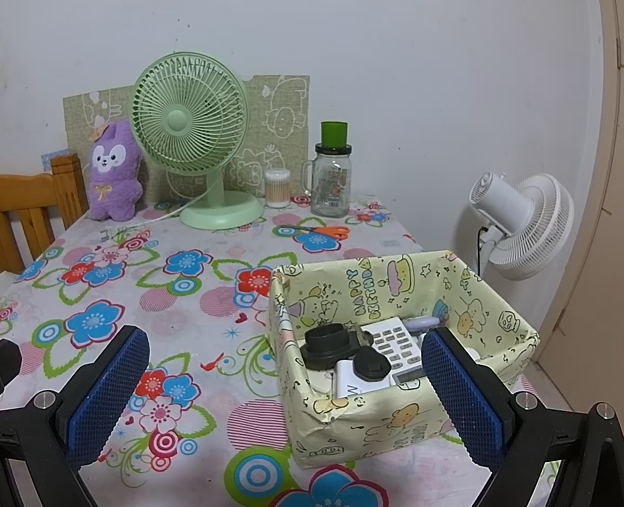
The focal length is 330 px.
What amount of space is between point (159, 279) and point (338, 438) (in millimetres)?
357

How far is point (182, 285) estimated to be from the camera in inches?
16.94

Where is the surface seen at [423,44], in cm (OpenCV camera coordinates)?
(27.7, -48.9, 63.9)

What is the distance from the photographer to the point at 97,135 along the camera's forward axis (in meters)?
0.592

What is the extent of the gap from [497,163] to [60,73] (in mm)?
1179

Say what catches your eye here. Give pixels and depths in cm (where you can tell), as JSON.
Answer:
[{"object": "black cap", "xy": [371, 366], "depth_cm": 25.3}, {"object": "white calculator", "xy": [396, 345], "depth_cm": 30.8}, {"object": "purple plush toy", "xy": [114, 174], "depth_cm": 58.2}, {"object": "paper-wrapped box", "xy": [393, 424], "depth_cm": 18.6}, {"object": "green fan", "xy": [193, 136], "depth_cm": 47.4}, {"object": "glass jar", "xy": [330, 179]}]

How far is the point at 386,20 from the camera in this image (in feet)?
1.980

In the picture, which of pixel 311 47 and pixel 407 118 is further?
pixel 407 118

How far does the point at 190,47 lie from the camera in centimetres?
57.3

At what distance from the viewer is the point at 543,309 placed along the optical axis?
1138 mm

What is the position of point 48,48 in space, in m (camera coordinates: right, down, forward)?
(-0.621, -0.486, 0.480)

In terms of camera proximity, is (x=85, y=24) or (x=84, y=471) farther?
(x=85, y=24)

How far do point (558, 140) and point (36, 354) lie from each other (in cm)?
134.0

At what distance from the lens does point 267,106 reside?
26.38 inches

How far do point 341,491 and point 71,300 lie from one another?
16.36 inches

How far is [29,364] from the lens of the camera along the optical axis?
0.853ft

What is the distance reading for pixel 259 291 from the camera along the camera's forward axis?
43.1cm

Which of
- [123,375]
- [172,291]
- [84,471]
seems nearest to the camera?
[123,375]
